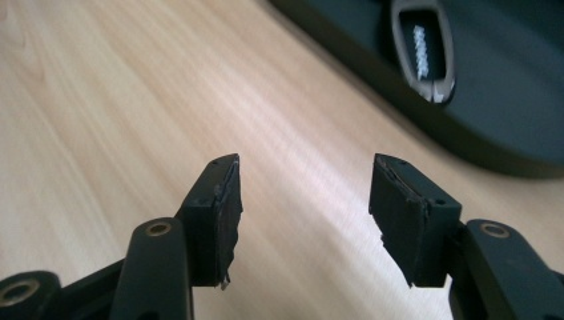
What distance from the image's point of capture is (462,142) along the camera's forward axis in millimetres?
157

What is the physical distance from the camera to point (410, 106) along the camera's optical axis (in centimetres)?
17.0

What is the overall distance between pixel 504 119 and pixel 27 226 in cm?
29.7

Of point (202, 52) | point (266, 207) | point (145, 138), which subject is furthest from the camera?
point (202, 52)

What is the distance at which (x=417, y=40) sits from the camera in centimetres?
18.1

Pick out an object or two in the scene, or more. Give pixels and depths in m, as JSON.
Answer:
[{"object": "fob", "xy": [423, 51], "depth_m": 0.179}]

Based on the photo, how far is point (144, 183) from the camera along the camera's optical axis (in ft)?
0.581

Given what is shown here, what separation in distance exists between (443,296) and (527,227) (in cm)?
6.1

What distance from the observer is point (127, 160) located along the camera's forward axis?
0.601 ft

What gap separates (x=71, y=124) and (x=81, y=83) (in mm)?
33

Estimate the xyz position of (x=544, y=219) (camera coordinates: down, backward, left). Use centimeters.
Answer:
(3.2, -15.6, -14.3)

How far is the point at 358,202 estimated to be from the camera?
6.51 inches

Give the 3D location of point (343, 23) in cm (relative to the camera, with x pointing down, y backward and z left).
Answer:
(-9.9, -21.0, -4.6)

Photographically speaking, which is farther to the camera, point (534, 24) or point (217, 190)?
point (534, 24)

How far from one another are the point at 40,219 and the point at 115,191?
0.047m

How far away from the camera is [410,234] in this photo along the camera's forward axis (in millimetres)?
75

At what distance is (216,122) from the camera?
0.189 meters

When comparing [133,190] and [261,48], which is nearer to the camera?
[133,190]
